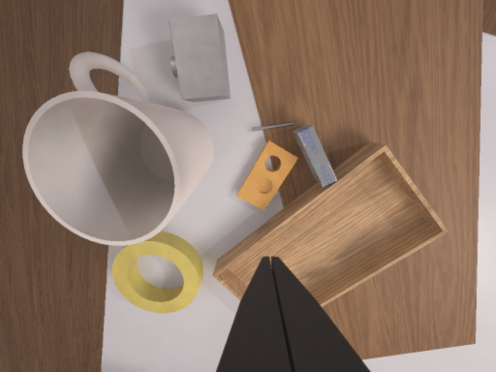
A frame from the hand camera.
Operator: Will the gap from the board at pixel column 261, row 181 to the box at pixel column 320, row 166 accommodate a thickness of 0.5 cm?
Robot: Yes.
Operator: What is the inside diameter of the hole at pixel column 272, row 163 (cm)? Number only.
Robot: 1.9
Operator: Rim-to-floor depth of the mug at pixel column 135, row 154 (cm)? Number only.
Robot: 11.8
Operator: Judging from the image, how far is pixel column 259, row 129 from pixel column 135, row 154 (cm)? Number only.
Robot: 14.0
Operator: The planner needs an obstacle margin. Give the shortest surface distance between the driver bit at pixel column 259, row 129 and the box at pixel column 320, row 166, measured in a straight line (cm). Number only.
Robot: 0.5
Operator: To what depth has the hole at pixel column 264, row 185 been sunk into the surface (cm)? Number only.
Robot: 0.4
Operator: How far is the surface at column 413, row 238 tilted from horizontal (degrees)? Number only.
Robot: 90
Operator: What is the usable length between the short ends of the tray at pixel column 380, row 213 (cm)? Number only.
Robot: 23.2
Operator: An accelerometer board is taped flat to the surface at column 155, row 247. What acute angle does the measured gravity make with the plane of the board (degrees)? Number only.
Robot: 89
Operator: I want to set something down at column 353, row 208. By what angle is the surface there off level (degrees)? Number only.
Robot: 0
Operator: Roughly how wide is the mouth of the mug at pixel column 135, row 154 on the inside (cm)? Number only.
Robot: 9.1
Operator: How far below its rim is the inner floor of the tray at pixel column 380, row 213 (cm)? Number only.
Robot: 2.7
